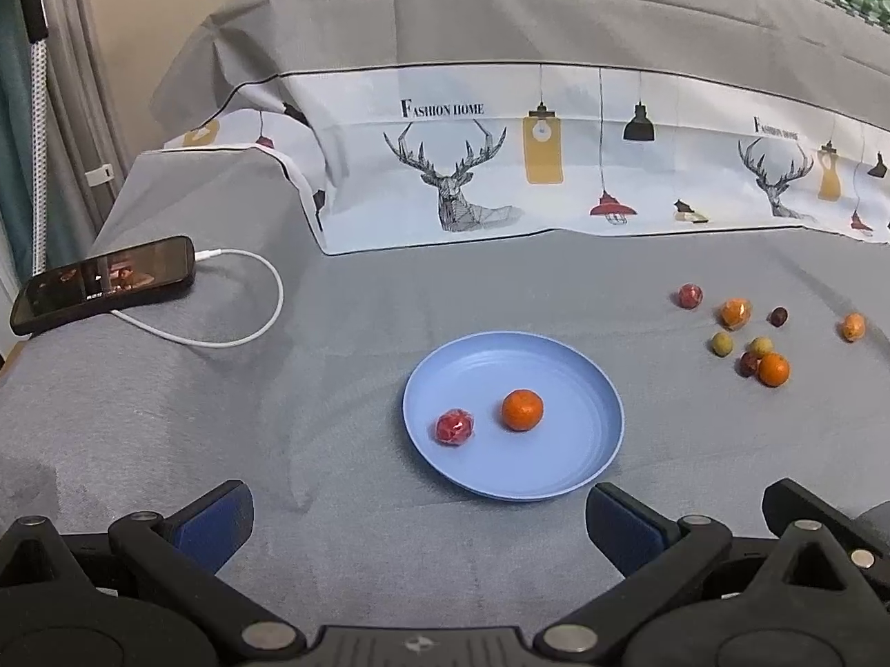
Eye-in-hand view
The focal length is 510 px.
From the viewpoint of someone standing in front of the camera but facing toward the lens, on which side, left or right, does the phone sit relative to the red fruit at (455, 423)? Right.
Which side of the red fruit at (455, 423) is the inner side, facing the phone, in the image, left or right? Left.
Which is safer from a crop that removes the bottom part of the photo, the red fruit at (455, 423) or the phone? The phone.
